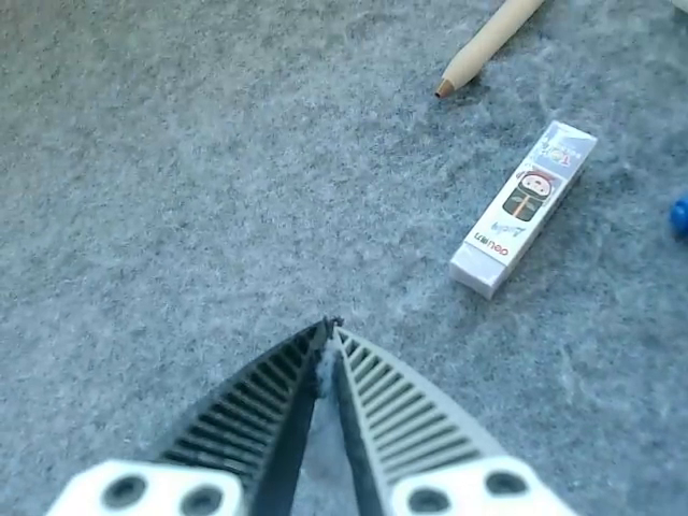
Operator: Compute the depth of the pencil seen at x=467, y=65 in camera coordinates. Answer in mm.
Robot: Estimated at 186 mm.
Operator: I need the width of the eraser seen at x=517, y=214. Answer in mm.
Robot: Just about 16 mm.
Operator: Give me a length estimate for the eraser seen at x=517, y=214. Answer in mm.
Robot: Estimated 60 mm.
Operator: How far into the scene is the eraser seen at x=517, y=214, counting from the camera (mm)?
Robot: I'd say 148 mm.
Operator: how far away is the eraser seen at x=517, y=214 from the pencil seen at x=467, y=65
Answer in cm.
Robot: 7.2 cm
